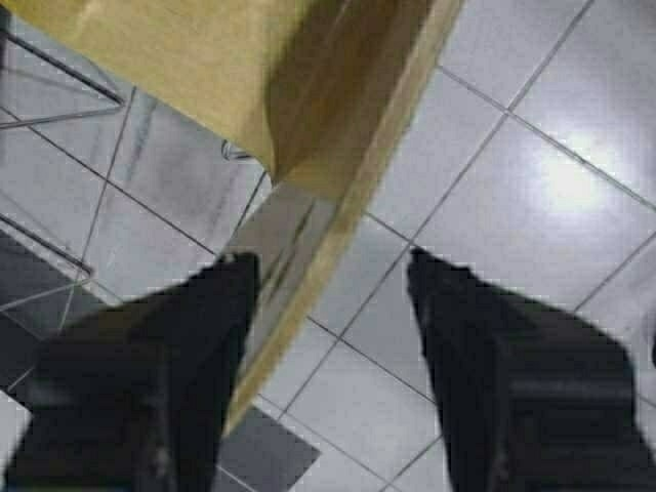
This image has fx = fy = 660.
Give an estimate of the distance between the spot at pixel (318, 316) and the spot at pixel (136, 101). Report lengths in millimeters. ~510 mm
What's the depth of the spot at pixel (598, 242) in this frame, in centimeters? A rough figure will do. Close to 102 cm.
